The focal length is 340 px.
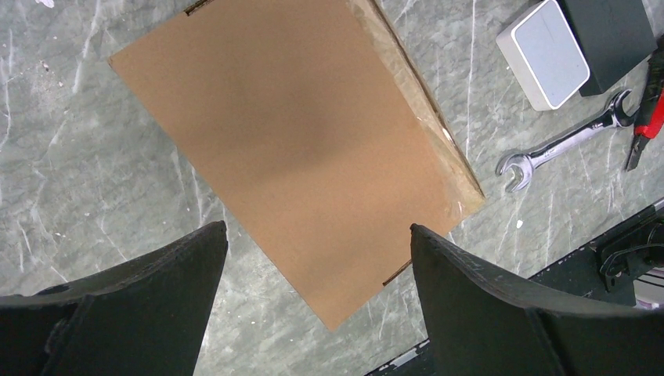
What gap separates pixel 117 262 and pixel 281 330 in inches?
6.37

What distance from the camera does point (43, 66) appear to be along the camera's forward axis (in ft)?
0.846

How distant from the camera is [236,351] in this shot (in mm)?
326

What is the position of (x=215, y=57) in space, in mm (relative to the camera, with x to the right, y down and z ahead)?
(-80, -92, 233)

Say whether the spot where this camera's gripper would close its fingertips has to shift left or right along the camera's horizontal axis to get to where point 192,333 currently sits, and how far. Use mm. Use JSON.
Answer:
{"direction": "left", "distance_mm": 41}

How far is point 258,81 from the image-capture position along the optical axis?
0.794 feet

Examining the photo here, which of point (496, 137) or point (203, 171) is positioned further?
point (496, 137)

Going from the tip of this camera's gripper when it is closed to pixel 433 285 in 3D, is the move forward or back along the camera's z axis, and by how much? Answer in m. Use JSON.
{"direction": "back", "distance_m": 0.035}

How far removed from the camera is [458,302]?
0.093 m

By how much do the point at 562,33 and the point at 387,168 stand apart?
26.9 cm

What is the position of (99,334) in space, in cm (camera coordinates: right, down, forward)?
(-4.7, 2.9, 6.8)

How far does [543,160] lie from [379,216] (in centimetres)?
24.7

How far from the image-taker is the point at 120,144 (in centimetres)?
27.8

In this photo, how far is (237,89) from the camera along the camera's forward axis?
0.784 feet

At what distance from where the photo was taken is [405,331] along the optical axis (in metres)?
0.377

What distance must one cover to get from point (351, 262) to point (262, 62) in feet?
0.554

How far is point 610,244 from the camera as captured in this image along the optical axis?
17.24 inches

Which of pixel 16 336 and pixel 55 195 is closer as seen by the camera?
pixel 16 336

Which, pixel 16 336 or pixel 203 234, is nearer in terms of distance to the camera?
pixel 16 336

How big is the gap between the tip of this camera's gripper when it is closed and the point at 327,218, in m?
0.120

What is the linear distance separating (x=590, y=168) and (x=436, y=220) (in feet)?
0.909

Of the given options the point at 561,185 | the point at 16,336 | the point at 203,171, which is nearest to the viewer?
the point at 16,336

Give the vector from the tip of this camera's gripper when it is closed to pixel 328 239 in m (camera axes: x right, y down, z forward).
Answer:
(0.004, 0.022, 0.122)

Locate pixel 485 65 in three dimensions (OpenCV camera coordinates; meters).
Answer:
(0.169, -0.136, 0.366)

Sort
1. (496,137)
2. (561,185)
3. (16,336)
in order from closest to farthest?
1. (16,336)
2. (496,137)
3. (561,185)

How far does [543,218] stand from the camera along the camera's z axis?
1.356 ft

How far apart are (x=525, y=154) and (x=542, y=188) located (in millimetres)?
52
